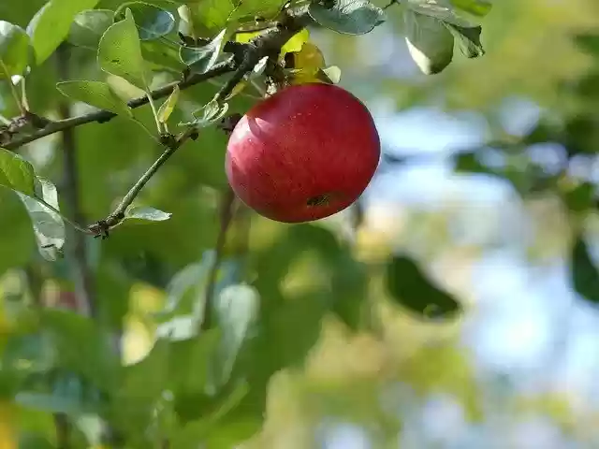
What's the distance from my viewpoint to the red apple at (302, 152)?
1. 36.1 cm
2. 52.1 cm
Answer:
2. 52.1 cm
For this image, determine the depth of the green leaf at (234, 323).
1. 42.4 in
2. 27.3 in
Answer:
2. 27.3 in
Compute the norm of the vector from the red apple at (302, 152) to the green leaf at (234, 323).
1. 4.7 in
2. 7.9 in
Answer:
2. 7.9 in
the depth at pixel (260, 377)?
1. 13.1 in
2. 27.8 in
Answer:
2. 27.8 in
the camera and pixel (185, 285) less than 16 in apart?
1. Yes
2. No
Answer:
2. No
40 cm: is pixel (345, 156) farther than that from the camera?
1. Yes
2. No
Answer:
1. Yes
